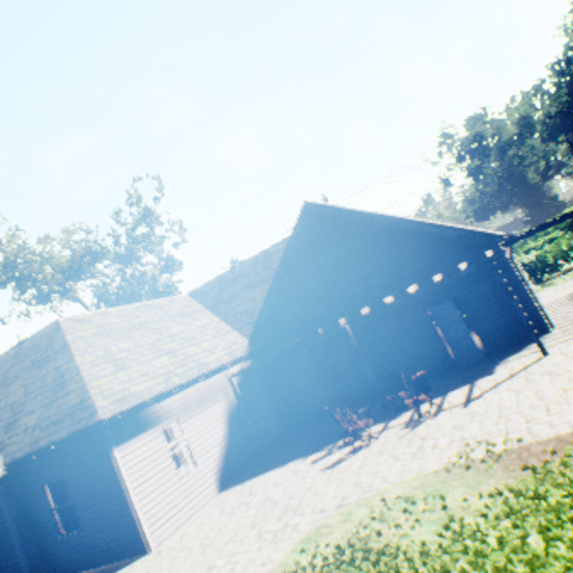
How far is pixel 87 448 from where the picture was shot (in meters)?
14.5

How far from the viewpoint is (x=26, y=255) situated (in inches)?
1616

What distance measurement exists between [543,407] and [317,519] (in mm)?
5159

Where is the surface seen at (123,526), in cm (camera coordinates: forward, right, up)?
(1423, -437, -626)

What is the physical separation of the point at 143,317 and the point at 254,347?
524cm

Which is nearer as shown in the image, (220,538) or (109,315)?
(220,538)

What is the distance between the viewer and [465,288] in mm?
20448

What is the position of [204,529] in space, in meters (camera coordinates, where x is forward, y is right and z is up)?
(13.91, -2.16, -6.02)

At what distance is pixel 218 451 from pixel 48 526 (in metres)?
5.59

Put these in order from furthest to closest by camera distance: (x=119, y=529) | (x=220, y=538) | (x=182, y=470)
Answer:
(x=182, y=470) > (x=119, y=529) > (x=220, y=538)

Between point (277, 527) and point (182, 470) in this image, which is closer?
point (277, 527)

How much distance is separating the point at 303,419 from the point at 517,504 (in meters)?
14.9

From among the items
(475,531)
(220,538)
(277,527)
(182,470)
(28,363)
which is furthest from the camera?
(28,363)

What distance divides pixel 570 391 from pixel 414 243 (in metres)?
9.10

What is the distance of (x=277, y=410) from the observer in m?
22.8

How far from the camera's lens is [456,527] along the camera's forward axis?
28.4ft

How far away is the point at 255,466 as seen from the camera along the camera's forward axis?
18737mm

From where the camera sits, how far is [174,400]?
56.6 ft

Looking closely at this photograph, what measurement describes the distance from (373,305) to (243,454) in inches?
269

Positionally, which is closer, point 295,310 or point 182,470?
point 182,470

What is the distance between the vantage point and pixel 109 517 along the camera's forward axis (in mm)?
14378

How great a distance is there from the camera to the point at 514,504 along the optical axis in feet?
28.4

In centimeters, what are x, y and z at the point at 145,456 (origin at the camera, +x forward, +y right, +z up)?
(1509, -402, -472)
